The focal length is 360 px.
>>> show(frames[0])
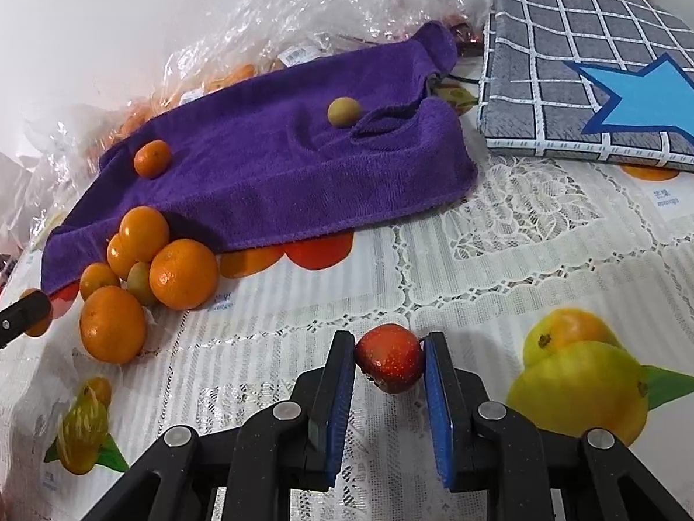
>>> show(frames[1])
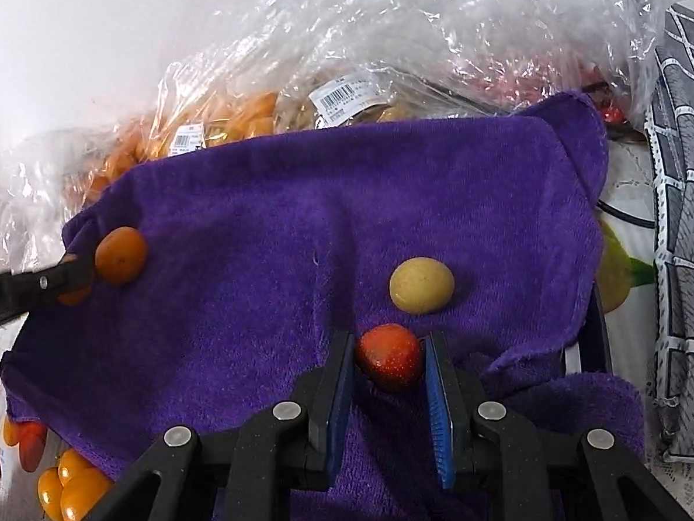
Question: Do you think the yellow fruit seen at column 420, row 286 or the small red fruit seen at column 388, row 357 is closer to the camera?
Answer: The small red fruit.

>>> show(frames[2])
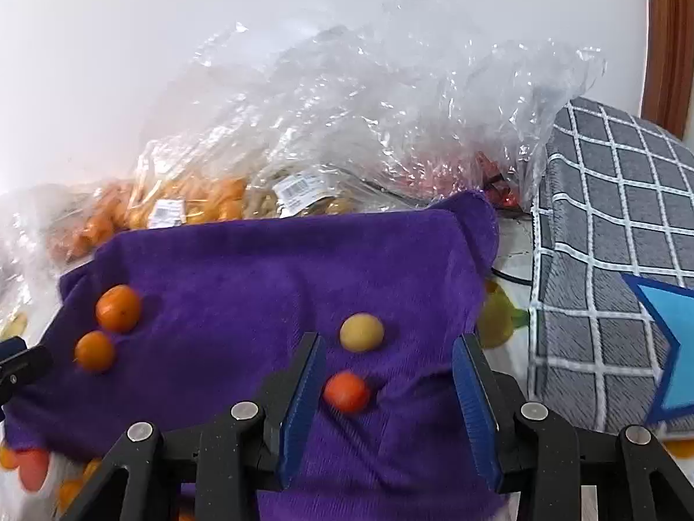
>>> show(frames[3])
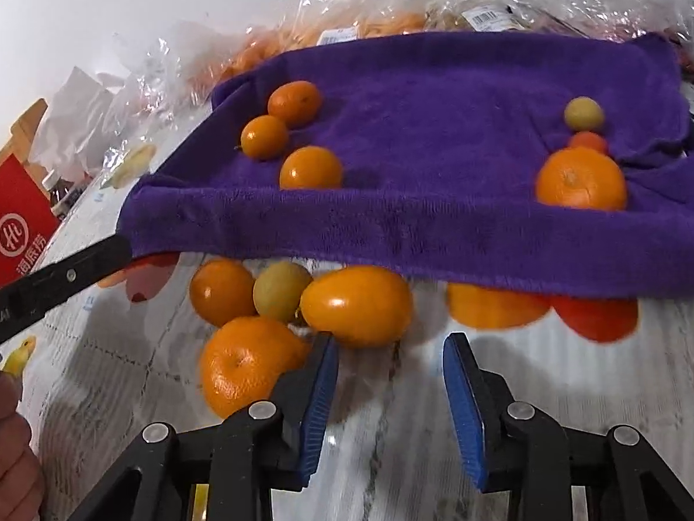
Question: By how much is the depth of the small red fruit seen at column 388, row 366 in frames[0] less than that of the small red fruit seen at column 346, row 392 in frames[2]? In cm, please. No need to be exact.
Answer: 6 cm.

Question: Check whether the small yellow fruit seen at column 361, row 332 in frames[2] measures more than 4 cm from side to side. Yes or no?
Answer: No.

